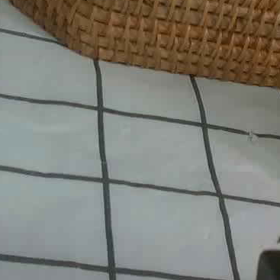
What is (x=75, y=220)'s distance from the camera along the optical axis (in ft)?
0.828

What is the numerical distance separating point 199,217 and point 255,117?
7.4cm

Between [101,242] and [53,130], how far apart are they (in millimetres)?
55

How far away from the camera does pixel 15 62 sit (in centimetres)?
29.9

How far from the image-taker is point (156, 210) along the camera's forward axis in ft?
0.882

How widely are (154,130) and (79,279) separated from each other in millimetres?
86

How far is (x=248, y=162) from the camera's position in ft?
1.000

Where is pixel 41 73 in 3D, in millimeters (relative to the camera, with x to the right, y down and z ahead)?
(-43, -29, 300)

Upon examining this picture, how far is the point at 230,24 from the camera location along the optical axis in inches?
11.70

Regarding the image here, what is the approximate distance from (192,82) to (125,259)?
0.360 feet

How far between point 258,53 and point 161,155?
0.067m

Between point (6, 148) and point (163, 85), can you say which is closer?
point (6, 148)

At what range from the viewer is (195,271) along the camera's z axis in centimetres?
25.5

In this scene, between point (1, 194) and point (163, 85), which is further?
point (163, 85)

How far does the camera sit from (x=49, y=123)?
281mm

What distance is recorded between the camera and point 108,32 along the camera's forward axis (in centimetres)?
29.9

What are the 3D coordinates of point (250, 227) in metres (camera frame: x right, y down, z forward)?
(0.044, 0.035, 0.279)

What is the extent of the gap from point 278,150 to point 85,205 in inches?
4.07

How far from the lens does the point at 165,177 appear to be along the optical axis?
283 millimetres

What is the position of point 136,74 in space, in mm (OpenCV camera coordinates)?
(-1, -30, 318)
